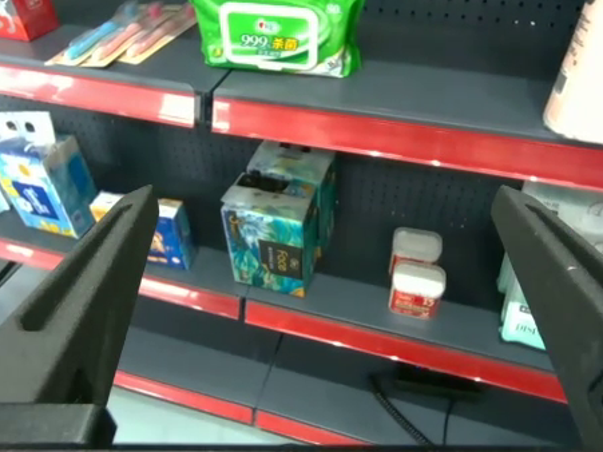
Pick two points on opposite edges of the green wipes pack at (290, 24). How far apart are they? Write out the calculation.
Actual size: about 18.4 cm
Edge pixels: (198, 20), (354, 27)
Size in the image = sqrt((354 - 198)^2 + (27 - 20)^2) = 156 px
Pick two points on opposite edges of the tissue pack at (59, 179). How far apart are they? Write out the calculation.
Actual size: about 15.3 cm
Edge pixels: (13, 202), (86, 166)
Size in the image = sqrt((86 - 13)^2 + (202 - 166)^2) = 81 px
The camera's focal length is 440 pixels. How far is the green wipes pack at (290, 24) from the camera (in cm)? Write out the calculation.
Distance from the camera = focal length * actual size / size in the image = 440 * 18.4 / 156 = 51.9 cm
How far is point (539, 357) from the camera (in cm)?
69.4
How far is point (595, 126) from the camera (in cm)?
41.9
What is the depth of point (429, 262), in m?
0.755
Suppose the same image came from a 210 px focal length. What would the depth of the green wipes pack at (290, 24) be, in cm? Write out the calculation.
Distance from the camera = focal length * actual size / size in the image = 210 * 18.4 / 156 = 24.8 cm
